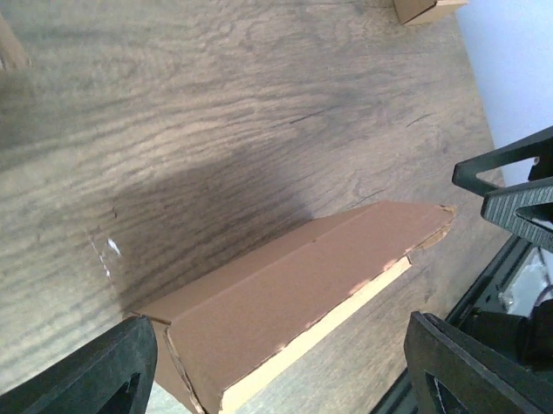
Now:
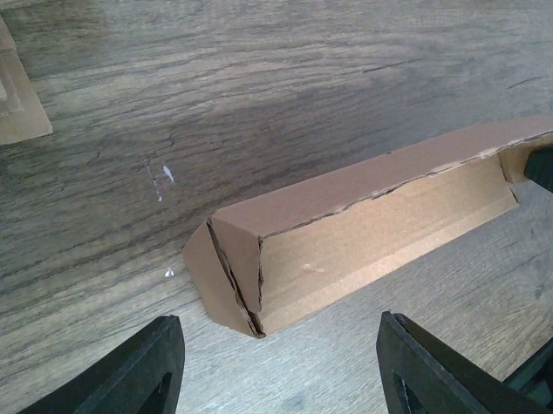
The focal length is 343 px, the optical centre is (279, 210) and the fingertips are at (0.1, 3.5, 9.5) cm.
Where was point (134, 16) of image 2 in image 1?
[64, 82]
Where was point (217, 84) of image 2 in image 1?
[156, 149]
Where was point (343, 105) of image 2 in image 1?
[273, 157]
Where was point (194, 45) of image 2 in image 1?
[130, 111]
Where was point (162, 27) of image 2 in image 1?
[95, 93]
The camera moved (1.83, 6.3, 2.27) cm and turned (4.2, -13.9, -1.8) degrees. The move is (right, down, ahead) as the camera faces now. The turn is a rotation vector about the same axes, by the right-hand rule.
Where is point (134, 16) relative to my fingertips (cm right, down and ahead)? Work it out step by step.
In image 1: (64, 82)
Lens distortion: small
Without the rotation = (64, 82) rotated by (-4.2, 13.9, 1.8) degrees = (173, 117)
Shift in y = 117 - 16 = 101 px
Pixels from centre = 117 - 210 = -93 px
Depth = (focal length · move down - pixels from centre · move ahead) / shift = (343 · 6.3 - (-93) · 2.27) / 101 = (2160.9 - (-211.11)) / 101 = 2372.01 / 101 = 23.5 cm
Right of the camera ≈ -10.0 cm
Down from the camera ≈ -13.5 cm
Offset = (right, down, depth) - fingertips = (-10.0, -13.5, 23.5) - (0.1, 3.5, 9.5) = (-10.1, -17.0, 14.0) cm
Between the fingers? no
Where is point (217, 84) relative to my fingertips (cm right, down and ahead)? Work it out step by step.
In image 1: (156, 149)
Lens distortion: small
Without the rotation = (156, 149) rotated by (-4.2, 13.9, 1.8) degrees = (246, 175)
Shift in y = 175 - 84 = 91 px
Pixels from centre = 175 - 210 = -35 px
Depth = (focal length · move down - pixels from centre · move ahead) / shift = (343 · 6.3 - (-35) · 2.27) / 91 = (2160.9 - (-79.45)) / 91 = 2240.35 / 91 = 24.6 cm
Right of the camera = (x - centre x) · depth / focal length = (217 - 279) · 24.6 / 343 = -4.4 cm
Down from the camera = (y - centre y) · depth / focal length = (84 - 210) · 24.6 / 343 = -9.0 cm
Offset = (right, down, depth) - fingertips = (-4.4, -9.0, 24.6) - (0.1, 3.5, 9.5) = (-4.5, -12.5, 15.1) cm
Between the fingers? no
